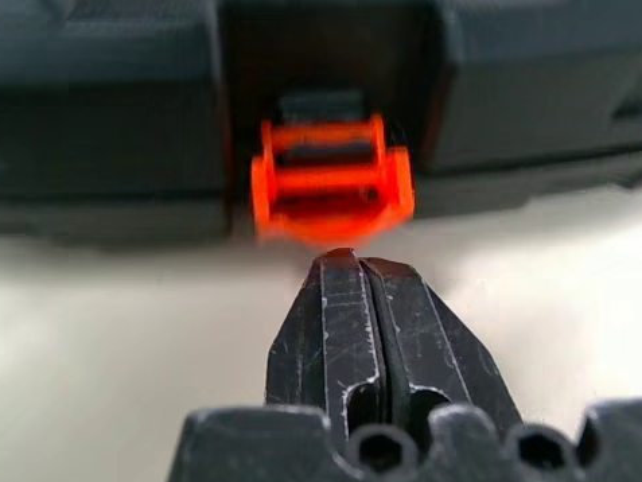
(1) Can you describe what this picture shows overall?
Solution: A scratched black gripper reaches up from the bottom of the view toward a bright orange, latch-like part. The orange part is set in a recess on a dark, blurry object that looks like a case. A pale, plain surface fills the area below it.
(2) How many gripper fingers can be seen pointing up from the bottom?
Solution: Two black fingers can be seen, side by side.
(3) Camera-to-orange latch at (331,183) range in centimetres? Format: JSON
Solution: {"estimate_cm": 9.5}
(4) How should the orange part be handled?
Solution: Grip it gently by its edge and move it slowly, since it seems to be attached to the dark object behind it.
